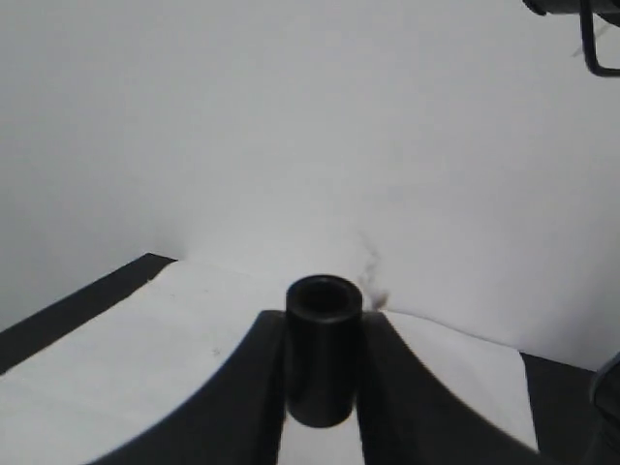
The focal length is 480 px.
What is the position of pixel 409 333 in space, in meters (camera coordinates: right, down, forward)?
(0.142, 0.177, 0.692)

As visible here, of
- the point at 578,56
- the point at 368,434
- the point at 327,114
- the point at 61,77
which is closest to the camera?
the point at 368,434

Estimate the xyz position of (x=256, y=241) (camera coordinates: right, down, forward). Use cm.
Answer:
(-8.7, 4.8, 75.8)

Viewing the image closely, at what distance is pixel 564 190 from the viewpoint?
0.579m

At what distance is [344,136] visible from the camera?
0.638m

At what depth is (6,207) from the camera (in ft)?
2.950

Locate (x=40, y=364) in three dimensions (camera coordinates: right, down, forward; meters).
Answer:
(-0.307, 0.174, 0.547)

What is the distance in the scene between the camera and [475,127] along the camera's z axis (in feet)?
1.904

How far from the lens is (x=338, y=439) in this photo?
50.3 centimetres

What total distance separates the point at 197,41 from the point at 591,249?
22.74 inches

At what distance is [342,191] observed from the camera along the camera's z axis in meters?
0.673

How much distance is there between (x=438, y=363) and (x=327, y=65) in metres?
0.415

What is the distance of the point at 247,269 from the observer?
789 mm

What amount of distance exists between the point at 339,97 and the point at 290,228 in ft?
0.709

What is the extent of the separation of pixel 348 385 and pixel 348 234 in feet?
1.944

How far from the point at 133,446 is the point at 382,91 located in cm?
57.4

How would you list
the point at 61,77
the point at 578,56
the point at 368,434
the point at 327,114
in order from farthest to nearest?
the point at 61,77 → the point at 327,114 → the point at 578,56 → the point at 368,434

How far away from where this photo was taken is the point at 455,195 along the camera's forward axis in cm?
62.3

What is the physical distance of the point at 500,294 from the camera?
65.8 cm

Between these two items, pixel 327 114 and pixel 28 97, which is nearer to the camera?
pixel 327 114

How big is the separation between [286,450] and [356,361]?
424 mm

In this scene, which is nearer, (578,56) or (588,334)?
(578,56)
